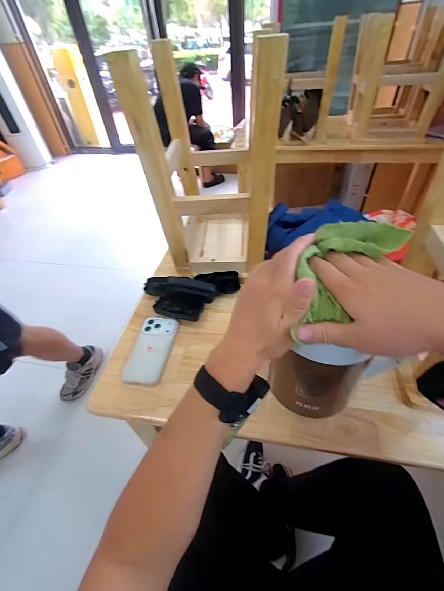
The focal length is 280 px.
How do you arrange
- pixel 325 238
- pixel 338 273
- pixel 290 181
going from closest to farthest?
pixel 338 273, pixel 325 238, pixel 290 181

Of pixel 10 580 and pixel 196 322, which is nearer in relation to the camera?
pixel 196 322

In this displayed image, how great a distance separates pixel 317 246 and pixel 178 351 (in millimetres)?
348

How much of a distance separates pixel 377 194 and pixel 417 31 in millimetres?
865

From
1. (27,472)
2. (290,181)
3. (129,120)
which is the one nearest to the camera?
(129,120)

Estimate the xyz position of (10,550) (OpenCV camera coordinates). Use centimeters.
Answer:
(-73.8, 89.2, 96.0)

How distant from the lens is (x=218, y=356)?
322 millimetres

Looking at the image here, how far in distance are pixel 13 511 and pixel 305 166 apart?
99.93 inches

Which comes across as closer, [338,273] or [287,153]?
[338,273]

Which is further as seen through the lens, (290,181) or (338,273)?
(290,181)

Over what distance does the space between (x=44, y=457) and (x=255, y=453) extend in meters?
0.886

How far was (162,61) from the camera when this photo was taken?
0.604 metres

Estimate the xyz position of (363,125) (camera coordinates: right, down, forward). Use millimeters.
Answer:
(652, -786, 1267)

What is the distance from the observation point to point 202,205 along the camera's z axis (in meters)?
0.570

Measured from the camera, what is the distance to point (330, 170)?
2244 millimetres

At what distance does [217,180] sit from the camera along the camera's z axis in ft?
9.001

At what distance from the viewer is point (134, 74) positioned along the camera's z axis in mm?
408

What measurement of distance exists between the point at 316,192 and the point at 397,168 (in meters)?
0.608

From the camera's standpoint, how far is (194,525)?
310mm

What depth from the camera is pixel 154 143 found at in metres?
0.479

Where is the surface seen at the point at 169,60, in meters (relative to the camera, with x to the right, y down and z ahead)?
(-0.116, -0.517, 0.604)

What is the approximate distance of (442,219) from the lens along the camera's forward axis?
0.417 m

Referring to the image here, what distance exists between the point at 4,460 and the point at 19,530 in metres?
0.259
